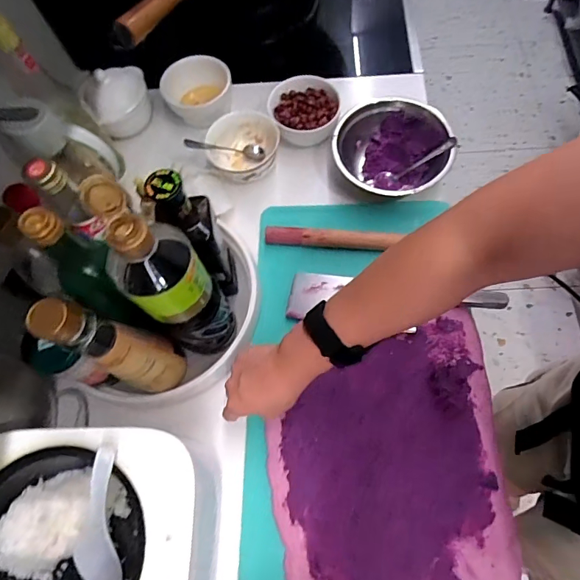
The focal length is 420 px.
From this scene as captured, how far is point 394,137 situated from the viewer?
69.5 centimetres

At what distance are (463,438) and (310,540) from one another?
219 millimetres

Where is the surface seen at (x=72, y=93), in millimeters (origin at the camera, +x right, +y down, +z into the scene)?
(-310, -282, 643)

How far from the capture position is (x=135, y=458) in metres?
0.401

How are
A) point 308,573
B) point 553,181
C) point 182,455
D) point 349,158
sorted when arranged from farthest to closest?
point 349,158
point 308,573
point 182,455
point 553,181

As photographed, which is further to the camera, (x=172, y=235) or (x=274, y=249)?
(x=274, y=249)

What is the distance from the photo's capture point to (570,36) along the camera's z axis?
78.55 inches

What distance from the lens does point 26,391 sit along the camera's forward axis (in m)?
0.578

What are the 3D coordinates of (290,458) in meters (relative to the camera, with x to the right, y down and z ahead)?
(0.002, 0.209, 0.507)

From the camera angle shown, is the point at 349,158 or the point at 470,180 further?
the point at 470,180

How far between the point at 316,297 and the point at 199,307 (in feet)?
0.669

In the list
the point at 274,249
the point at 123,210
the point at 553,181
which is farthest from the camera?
the point at 274,249

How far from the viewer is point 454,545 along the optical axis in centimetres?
45.2

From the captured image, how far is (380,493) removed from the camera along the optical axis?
0.474 meters

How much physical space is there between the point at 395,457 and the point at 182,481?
246 millimetres

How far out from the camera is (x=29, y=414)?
1.906 ft

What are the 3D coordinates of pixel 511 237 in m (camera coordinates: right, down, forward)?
(0.170, -0.040, 0.306)

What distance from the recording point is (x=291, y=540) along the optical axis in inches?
18.85

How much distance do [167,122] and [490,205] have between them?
64.1cm

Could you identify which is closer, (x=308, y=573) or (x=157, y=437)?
(x=157, y=437)

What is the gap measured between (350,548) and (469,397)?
0.234 m

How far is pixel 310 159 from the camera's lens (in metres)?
0.730

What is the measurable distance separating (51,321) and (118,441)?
133 millimetres
